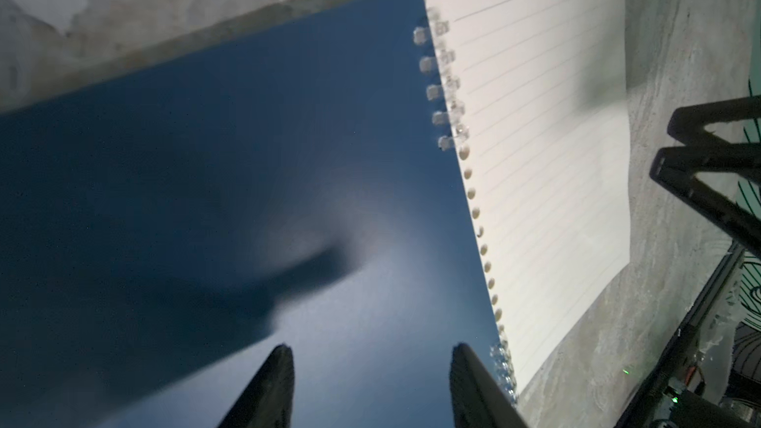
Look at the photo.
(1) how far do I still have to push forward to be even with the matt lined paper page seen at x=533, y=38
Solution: Roughly 10.8 cm.
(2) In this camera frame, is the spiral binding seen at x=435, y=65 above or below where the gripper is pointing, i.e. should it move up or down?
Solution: Up.
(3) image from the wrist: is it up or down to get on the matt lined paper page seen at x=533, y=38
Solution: Up.
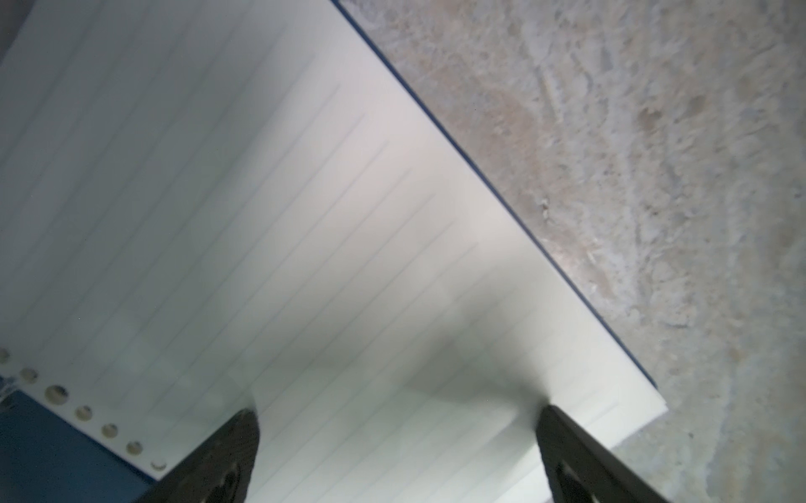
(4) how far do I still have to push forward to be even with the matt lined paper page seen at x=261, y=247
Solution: Roughly 2.0 cm.
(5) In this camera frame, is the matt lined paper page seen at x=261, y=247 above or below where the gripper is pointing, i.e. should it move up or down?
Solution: Up.
